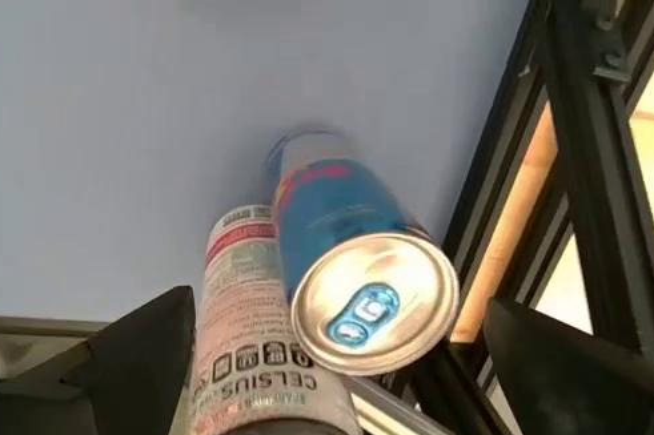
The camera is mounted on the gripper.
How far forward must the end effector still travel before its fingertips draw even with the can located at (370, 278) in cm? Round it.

Roughly 2 cm

